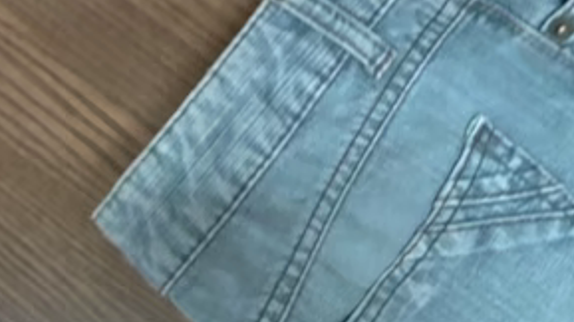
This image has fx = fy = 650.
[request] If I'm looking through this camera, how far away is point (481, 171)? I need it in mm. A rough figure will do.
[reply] ~287 millimeters
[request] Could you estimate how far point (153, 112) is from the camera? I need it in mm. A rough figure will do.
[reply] ~287 millimeters
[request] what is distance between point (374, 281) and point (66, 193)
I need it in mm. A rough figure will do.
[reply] ~139 millimeters
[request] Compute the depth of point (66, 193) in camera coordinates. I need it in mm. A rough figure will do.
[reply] ~285 millimeters
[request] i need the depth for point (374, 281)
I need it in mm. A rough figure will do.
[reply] ~286 millimeters
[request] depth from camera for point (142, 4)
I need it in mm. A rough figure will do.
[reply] ~288 millimeters
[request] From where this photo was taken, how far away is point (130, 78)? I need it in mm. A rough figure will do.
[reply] ~287 millimeters
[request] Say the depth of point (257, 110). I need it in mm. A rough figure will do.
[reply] ~287 millimeters
